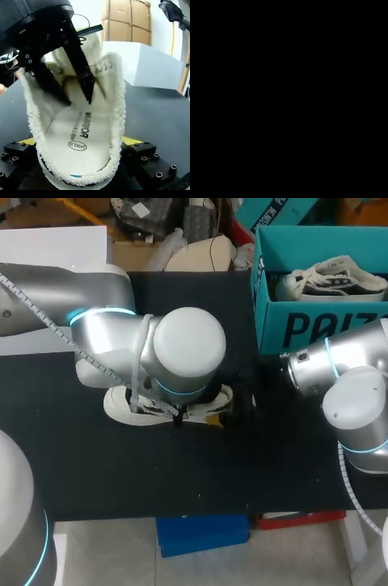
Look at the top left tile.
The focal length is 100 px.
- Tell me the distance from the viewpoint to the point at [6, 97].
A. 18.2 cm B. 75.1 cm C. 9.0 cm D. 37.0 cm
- A.
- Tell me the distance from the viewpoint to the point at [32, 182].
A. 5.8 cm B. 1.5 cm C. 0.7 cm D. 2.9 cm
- A.
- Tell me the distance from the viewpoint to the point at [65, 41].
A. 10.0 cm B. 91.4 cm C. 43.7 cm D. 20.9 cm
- A.
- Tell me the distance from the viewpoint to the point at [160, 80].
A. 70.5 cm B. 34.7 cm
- B.
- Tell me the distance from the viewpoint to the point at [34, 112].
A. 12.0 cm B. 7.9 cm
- B.
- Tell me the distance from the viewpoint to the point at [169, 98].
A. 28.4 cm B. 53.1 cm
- A.
